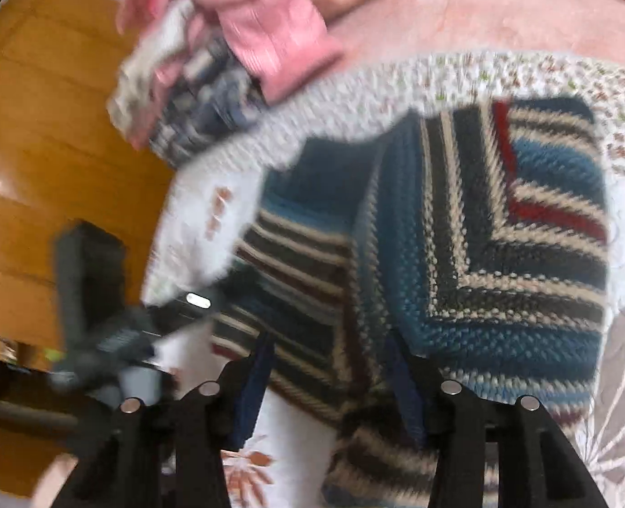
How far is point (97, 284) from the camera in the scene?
0.551ft

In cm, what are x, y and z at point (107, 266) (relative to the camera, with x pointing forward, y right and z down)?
(18.8, -17.4, 0.9)

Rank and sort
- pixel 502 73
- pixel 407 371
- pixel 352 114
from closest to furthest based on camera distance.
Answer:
pixel 407 371 → pixel 502 73 → pixel 352 114

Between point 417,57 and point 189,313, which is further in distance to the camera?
point 417,57

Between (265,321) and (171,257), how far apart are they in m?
0.382

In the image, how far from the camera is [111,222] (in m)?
1.319

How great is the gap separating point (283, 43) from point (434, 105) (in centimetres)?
29.4

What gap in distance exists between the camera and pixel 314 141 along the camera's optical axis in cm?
28.3

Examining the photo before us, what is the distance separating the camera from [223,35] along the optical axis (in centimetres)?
38.9

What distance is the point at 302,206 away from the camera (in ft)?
0.919

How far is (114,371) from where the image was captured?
5.79 inches

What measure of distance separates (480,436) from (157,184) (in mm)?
1840

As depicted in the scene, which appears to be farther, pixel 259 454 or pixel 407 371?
pixel 259 454

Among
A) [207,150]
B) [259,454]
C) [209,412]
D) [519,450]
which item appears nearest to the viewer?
[519,450]

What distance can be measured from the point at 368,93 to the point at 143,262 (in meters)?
1.686

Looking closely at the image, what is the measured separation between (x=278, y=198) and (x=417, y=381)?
0.236 metres

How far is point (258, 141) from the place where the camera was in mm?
425

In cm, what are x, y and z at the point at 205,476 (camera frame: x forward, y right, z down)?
(4.4, -2.5, 4.9)

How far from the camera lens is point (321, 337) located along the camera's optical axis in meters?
0.235

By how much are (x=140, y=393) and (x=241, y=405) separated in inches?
5.73

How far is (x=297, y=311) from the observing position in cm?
25.7

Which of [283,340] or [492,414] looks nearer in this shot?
[492,414]

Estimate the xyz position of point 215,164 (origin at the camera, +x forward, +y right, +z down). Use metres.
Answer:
(0.512, -0.194, -0.179)
